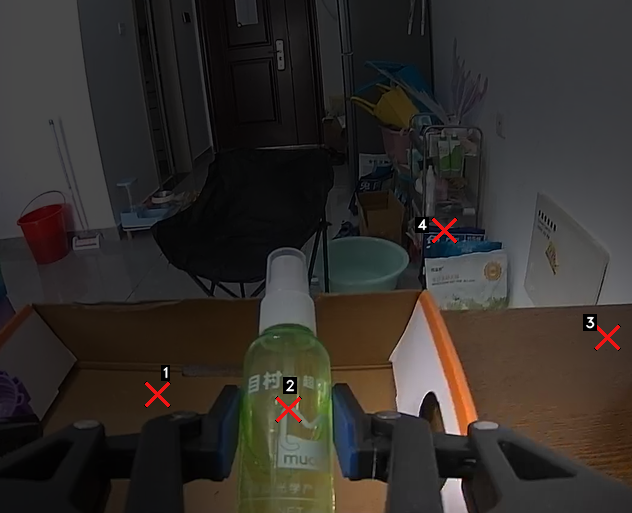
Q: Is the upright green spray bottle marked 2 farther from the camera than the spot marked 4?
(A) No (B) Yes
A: (A)
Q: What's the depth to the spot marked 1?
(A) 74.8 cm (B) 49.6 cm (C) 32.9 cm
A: (C)
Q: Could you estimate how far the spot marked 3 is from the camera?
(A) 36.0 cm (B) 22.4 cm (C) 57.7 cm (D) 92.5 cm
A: (A)
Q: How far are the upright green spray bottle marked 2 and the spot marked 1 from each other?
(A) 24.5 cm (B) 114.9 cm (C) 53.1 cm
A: (A)
